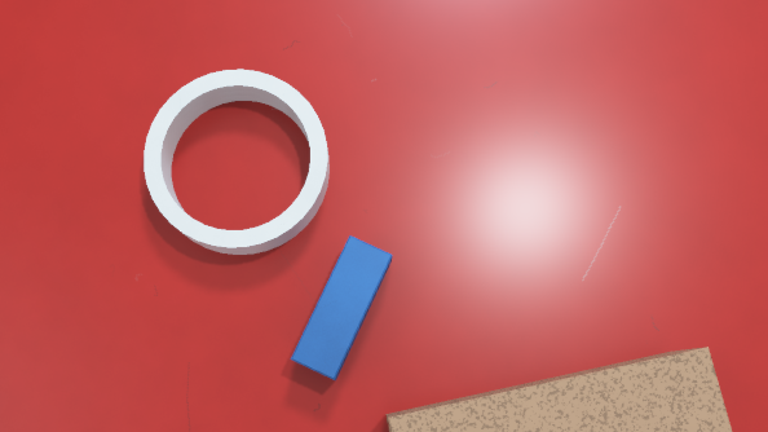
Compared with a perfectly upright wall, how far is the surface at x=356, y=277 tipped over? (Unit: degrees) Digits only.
90
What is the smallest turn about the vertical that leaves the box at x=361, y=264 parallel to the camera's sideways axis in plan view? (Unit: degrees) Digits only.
65
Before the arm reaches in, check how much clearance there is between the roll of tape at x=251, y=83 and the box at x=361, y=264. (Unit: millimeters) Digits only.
24
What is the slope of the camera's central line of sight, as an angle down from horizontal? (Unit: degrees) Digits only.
79
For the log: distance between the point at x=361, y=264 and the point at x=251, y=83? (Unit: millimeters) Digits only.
110
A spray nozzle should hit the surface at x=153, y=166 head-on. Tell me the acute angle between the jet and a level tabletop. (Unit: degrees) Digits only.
90
